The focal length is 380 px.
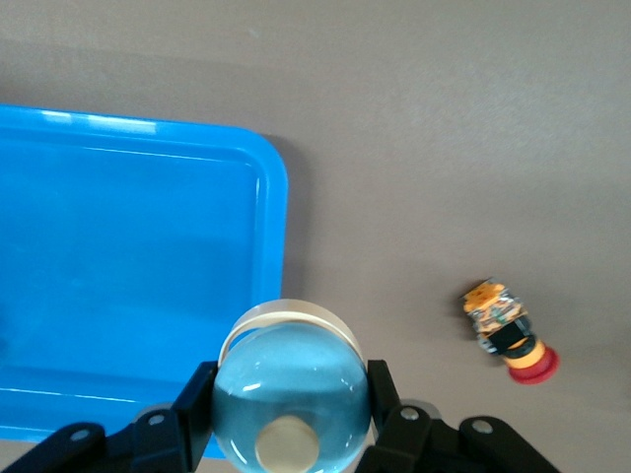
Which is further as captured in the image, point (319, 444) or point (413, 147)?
point (413, 147)

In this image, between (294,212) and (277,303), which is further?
(294,212)

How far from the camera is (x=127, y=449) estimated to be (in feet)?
0.34

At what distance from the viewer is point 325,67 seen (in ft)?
0.85

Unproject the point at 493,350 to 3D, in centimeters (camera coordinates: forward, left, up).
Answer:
(28.0, -13.0, -8.3)

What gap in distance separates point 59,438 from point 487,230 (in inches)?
10.84

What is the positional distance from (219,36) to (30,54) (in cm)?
13.2

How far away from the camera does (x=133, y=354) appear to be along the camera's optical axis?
31.6 cm

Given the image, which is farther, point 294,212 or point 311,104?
point 294,212

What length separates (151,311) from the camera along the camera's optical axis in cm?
30.5

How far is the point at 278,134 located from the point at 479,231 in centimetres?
16.5

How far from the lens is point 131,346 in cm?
31.4

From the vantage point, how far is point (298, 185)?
0.28 metres

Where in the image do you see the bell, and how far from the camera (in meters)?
(289, 393), 0.120 meters

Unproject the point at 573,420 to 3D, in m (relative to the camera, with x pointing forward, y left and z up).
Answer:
(0.327, -0.221, -0.158)

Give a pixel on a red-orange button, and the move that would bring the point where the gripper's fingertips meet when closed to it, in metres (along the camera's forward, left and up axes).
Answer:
(508, 330), offset (0.110, -0.149, -0.007)

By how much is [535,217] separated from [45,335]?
0.40 meters

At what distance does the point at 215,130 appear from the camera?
0.781 ft

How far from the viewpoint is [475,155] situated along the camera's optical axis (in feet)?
0.89
